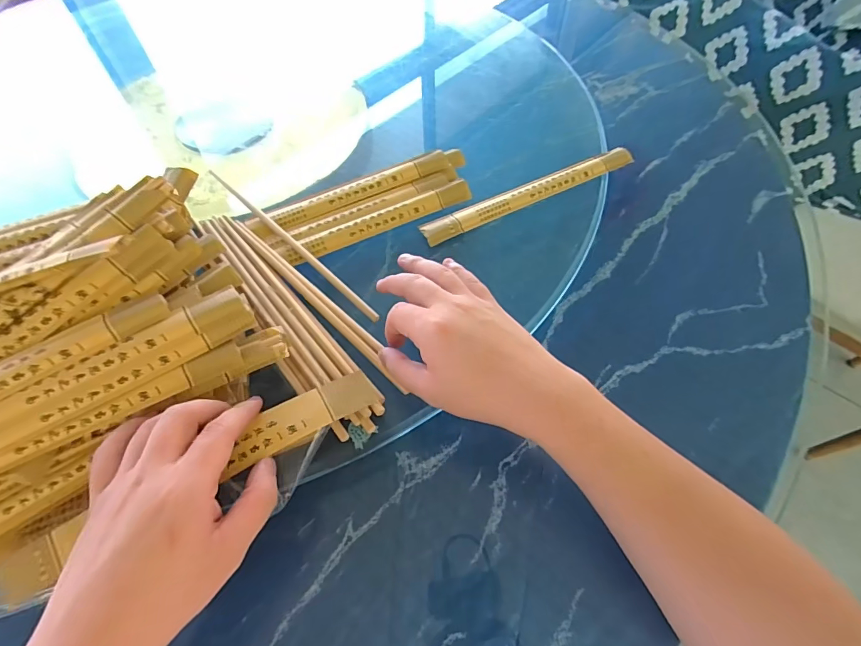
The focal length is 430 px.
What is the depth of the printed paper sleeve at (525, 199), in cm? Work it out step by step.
Edge pixels: (424, 237), (628, 150)
Physical size ~ 24.1 cm
Apparent size = sqrt((628 - 424)**2 + (237 - 150)**2) = 222 px
Depth = focal length * physical size / apparent size = 430 * 24.1 / 222 = 46.7 cm
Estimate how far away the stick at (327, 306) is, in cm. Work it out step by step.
Edge pixels: (227, 218), (408, 392)
Physical size ~ 22.4 cm
Apparent size = sqrt((408 - 227)**2 + (392 - 218)**2) = 251 px
Depth = focal length * physical size / apparent size = 430 * 22.4 / 251 = 38.4 cm
